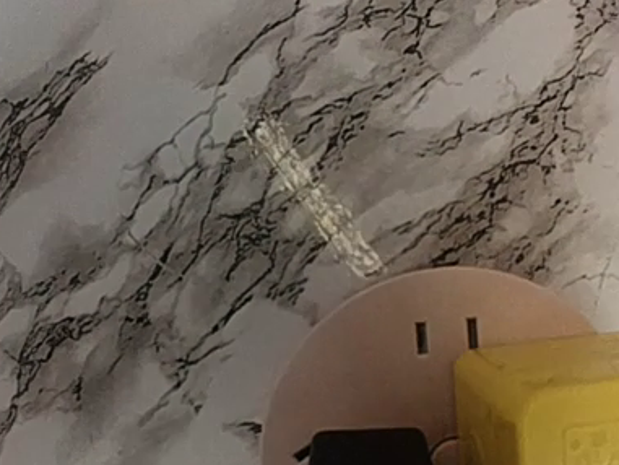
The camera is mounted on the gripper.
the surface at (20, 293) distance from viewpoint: 176 mm.
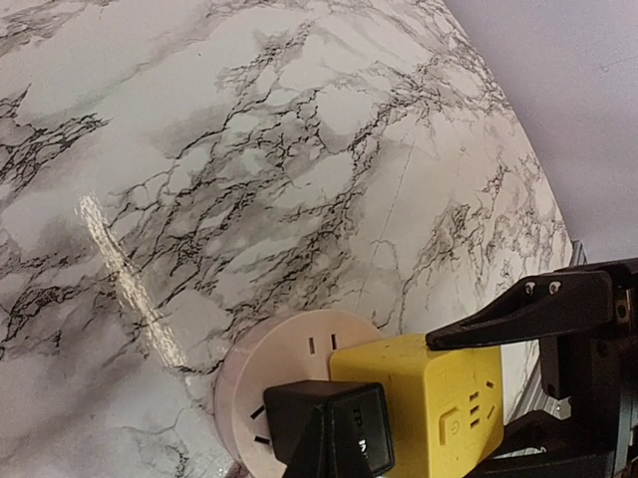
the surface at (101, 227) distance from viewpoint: 138 mm.
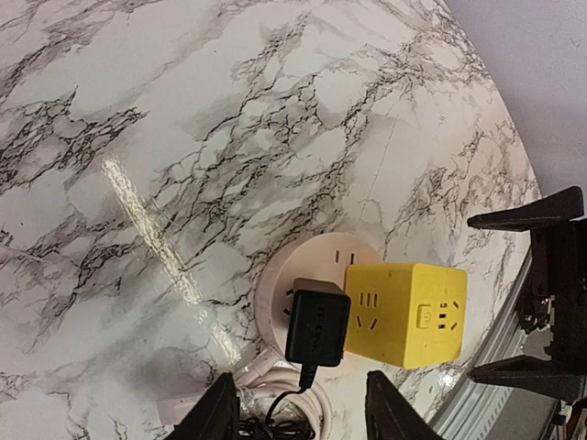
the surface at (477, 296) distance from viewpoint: 326 mm.
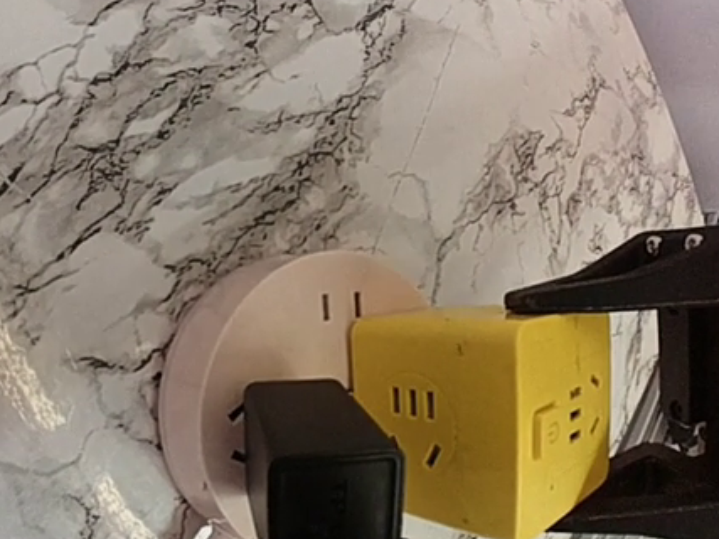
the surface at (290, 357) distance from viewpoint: 158 mm.
